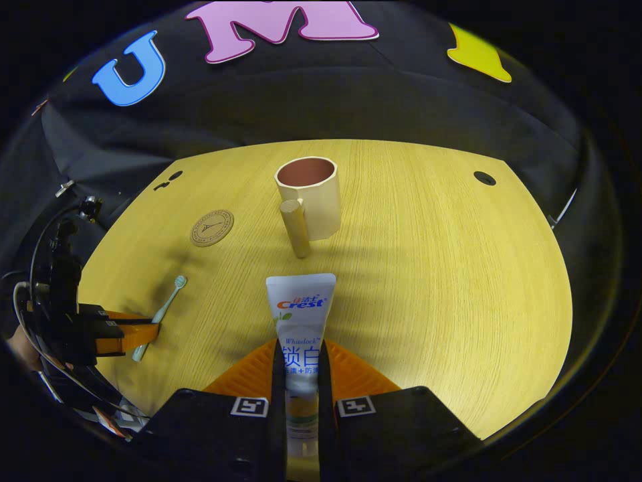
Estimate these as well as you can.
the spot at pixel (126, 256) observed depth ... 34.5 cm
the spot at pixel (376, 150) observed depth ... 47.1 cm
the spot at pixel (203, 359) observed depth ... 19.7 cm
the spot at pixel (229, 286) observed depth ... 26.9 cm
the spot at pixel (240, 137) observed depth ... 54.3 cm
the spot at pixel (287, 378) observed depth ... 9.7 cm
